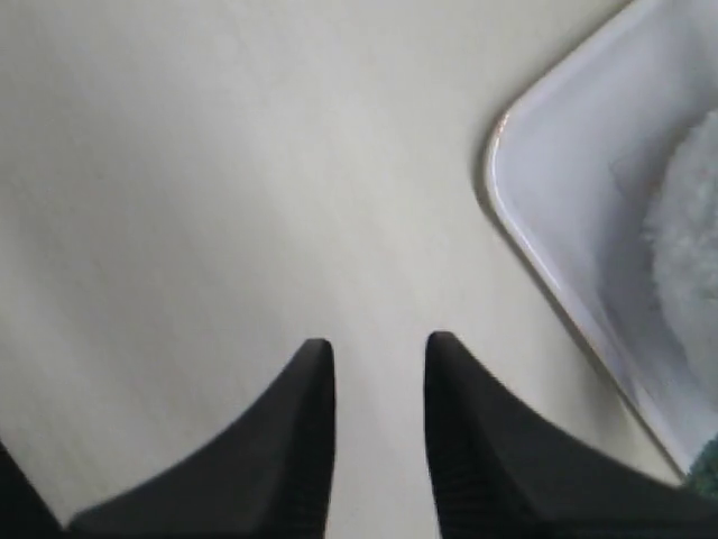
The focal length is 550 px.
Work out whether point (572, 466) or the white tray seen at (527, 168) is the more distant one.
white tray seen at (527, 168)

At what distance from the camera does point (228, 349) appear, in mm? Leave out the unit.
206

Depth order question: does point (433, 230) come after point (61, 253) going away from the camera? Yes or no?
yes

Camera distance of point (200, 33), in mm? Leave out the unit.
190

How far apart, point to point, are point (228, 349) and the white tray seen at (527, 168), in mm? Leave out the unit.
137

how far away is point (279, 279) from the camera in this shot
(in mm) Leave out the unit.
207

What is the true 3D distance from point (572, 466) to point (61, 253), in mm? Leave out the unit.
177

